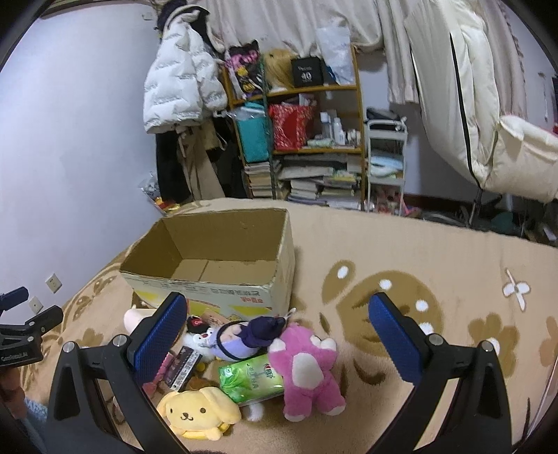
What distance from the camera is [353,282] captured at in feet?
1.057

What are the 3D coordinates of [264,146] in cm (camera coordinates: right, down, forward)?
(-7.1, -45.2, 107.3)

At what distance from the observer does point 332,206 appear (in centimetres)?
116.1

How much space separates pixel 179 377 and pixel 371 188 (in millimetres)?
1116

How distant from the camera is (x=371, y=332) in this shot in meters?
0.245

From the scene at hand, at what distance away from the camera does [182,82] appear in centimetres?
75.2

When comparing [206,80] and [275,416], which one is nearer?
[275,416]

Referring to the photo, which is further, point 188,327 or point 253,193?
point 253,193

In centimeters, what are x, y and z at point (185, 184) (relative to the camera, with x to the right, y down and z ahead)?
(-55.6, -28.5, 118.2)

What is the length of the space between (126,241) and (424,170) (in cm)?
191.9

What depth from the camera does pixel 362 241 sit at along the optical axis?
0.403m

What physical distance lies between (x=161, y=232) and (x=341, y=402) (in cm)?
38.7

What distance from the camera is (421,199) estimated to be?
45.51 inches

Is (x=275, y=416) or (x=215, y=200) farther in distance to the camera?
(x=215, y=200)

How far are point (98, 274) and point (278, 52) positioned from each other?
1243mm

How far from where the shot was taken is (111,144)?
0.911m

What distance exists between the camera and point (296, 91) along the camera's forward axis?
34.95 inches

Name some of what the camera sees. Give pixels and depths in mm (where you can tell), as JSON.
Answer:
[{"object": "yellow dog plush", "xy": [197, 414]}, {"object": "pink bear", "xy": [307, 370], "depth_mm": 188}, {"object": "green tissue pack", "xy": [249, 379], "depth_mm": 200}, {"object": "purple doll", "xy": [241, 337], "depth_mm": 215}]
